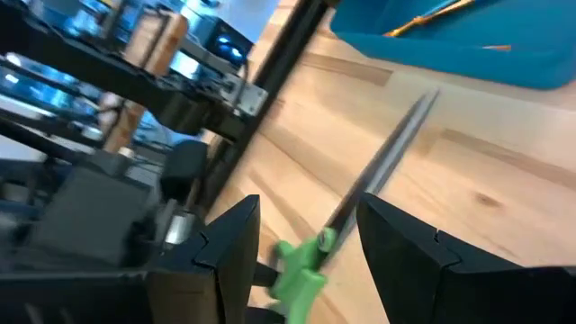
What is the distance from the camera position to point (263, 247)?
42.0 centimetres

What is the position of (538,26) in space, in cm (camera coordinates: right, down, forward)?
(22.7, -12.0, 26.2)

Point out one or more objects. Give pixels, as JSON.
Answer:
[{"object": "blades", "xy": [382, 166]}]

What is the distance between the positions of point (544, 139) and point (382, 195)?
145 millimetres

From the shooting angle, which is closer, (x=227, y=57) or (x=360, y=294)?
(x=360, y=294)

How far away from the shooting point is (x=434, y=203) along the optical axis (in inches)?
10.89

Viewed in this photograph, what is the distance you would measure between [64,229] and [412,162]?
29.2 centimetres

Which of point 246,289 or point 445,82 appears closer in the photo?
point 246,289

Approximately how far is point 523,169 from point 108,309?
0.970ft

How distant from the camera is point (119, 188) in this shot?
12.7 cm

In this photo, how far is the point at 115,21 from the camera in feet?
7.824

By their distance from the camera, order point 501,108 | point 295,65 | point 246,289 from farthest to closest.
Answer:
point 295,65
point 501,108
point 246,289

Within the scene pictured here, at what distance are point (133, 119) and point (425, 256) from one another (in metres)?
1.517

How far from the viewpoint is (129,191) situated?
12.8 centimetres

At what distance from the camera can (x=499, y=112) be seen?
0.264m

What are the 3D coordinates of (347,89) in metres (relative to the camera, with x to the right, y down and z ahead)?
(0.085, -0.097, 0.409)

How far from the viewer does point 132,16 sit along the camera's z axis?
247.7 cm

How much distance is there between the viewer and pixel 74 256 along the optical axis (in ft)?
0.359
